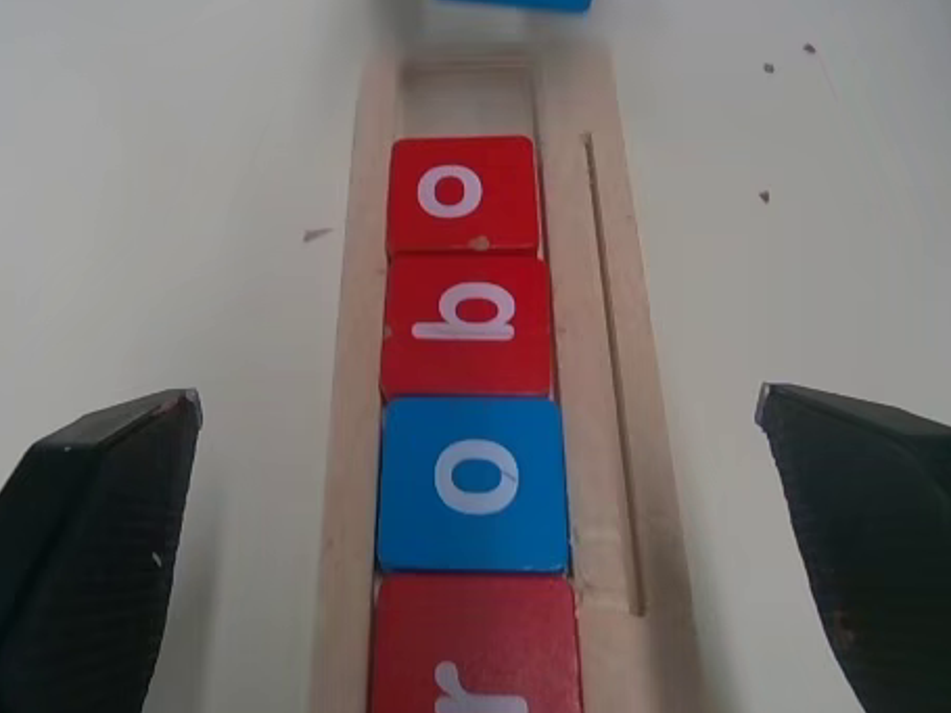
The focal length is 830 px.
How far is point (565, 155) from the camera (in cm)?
16.4
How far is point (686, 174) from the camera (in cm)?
16.6
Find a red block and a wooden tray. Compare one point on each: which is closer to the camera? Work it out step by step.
Red block: pixel (473, 668), depth ≈ 11.0 cm
Wooden tray: pixel (552, 99), depth ≈ 17.3 cm
Depths: 11.0 < 17.3
Answer: red block
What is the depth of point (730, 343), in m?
0.145
